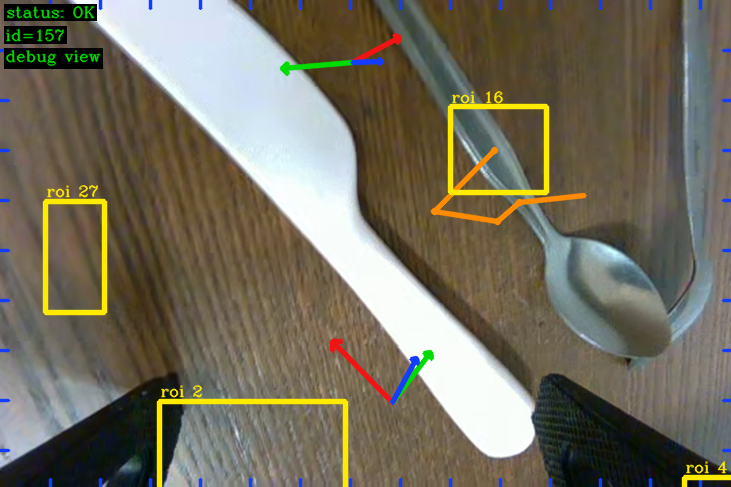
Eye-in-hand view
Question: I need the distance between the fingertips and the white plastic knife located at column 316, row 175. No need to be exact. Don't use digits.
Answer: Five centimetres.

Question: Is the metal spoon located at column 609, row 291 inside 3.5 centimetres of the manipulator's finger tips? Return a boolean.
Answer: False

